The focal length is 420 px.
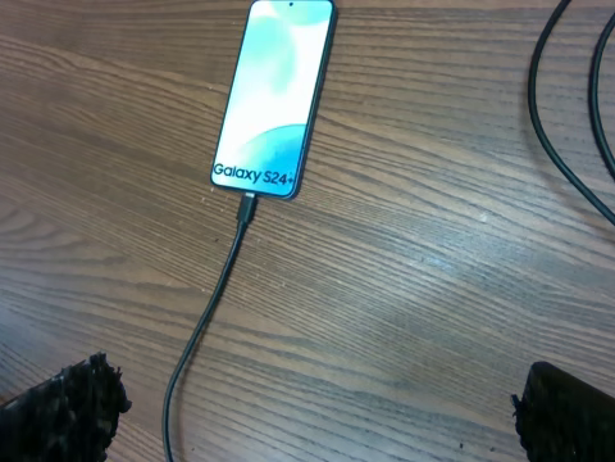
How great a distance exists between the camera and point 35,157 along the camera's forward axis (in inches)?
16.31

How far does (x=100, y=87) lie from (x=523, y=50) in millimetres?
362

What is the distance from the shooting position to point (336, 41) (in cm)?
31.8

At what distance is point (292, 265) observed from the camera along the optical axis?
0.31 metres

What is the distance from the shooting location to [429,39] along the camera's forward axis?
0.29 meters

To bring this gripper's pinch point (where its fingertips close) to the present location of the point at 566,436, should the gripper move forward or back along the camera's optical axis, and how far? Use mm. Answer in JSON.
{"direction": "back", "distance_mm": 17}

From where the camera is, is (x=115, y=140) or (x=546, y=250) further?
(x=115, y=140)

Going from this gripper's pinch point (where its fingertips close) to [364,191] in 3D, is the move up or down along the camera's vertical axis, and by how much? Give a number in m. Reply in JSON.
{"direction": "up", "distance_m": 0.062}

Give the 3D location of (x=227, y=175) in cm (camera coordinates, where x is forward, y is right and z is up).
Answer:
(32.9, -6.2, 4.4)

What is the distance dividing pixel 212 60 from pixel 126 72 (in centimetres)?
9.1

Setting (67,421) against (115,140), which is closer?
(67,421)

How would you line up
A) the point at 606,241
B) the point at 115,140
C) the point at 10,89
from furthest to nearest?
the point at 10,89, the point at 115,140, the point at 606,241

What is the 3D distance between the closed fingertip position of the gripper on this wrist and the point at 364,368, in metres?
0.20

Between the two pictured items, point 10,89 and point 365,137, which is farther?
point 10,89

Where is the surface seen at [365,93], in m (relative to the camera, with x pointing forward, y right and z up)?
(0.305, 0.043, 0.102)

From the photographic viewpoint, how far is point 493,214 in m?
0.27

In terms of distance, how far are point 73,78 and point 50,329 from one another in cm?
23.8

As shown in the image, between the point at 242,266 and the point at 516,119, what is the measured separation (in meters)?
0.22

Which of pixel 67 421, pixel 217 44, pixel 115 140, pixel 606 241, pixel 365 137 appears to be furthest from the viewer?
pixel 115 140

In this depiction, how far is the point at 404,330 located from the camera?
27.8 centimetres

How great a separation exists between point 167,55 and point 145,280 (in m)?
0.20

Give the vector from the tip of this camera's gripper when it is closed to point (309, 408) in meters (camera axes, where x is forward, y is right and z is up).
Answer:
(0.199, -0.002, -0.091)

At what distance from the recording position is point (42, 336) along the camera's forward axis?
38.4 centimetres

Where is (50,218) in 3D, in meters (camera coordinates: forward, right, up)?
(0.398, -0.241, 0.012)

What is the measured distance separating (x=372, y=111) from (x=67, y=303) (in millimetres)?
313

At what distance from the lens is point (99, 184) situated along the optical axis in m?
0.38

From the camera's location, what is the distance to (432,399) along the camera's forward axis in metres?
0.27
